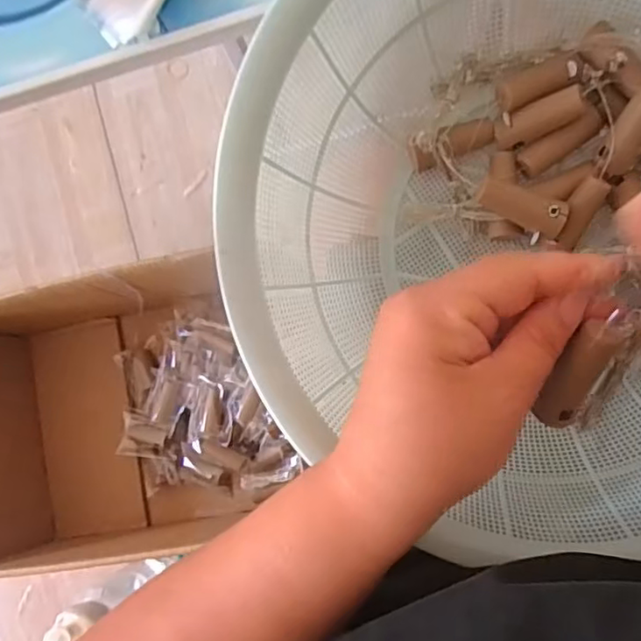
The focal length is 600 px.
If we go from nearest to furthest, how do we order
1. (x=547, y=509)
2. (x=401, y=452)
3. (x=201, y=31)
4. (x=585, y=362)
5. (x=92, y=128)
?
(x=401, y=452)
(x=585, y=362)
(x=547, y=509)
(x=201, y=31)
(x=92, y=128)

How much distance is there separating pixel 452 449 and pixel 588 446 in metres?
0.187

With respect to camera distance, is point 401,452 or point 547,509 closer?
point 401,452

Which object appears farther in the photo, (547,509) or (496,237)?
(496,237)

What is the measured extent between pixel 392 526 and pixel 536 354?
0.082 meters

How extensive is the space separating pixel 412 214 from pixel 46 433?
0.594 meters

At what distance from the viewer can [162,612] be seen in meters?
0.254

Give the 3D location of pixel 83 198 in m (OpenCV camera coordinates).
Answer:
(-0.348, -0.179, 0.982)

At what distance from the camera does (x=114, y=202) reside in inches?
37.87

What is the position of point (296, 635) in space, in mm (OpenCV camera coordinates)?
(-8, 124, 228)

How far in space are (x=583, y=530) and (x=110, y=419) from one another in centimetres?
61.7

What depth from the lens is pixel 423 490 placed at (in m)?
0.205

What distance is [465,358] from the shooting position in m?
0.203

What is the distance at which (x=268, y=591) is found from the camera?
8.97 inches

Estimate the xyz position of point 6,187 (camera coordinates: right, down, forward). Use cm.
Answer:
(-47.0, -19.7, 101.4)

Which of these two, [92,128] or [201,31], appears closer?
[201,31]

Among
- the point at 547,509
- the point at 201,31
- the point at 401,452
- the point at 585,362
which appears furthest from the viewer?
the point at 201,31

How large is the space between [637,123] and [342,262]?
180mm

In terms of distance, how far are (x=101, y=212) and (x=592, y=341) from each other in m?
0.880

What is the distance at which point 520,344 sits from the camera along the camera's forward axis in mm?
212

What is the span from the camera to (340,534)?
0.218m

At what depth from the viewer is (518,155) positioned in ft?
1.137

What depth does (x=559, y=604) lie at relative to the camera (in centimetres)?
19.4
